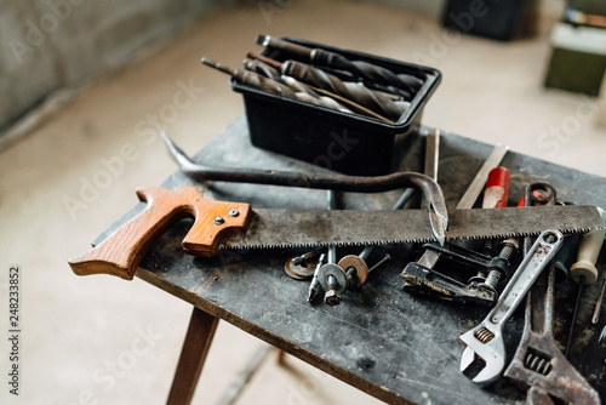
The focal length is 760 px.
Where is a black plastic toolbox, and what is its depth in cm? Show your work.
Position in the image: (333, 125)
Edge pixels: (249, 123), (418, 123)
Apparent size = 418 − 249 = 169 px
Physical size ≈ 22.8 cm
Depth = focal length × physical size / apparent size = 760 × 22.8 / 169 = 102.5 cm
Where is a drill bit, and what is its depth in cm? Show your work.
Position in the image: (343, 63)
Edge pixels: (257, 38), (419, 86)
Apparent size = √((419 − 257)² + (86 − 38)²) = 169 px
Physical size ≈ 23.6 cm
Depth = focal length × physical size / apparent size = 760 × 23.6 / 169 = 106.1 cm
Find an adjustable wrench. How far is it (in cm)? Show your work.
Position in the image: (504, 309)
Edge pixels: (473, 380), (552, 230)
Apparent size = √((552 − 473)² + (380 − 230)²) = 170 px
Physical size ≈ 18.3 cm
Depth = focal length × physical size / apparent size = 760 × 18.3 / 170 = 81.8 cm
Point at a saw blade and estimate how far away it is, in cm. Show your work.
Position in the image: (402, 224)
Edge pixels: (217, 246), (599, 217)
Apparent size = √((599 − 217)² + (246 − 217)²) = 383 px
Physical size ≈ 45.7 cm
Depth = focal length × physical size / apparent size = 760 × 45.7 / 383 = 90.7 cm
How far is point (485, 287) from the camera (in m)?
0.850
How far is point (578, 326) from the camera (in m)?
0.855
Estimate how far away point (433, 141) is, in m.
1.092
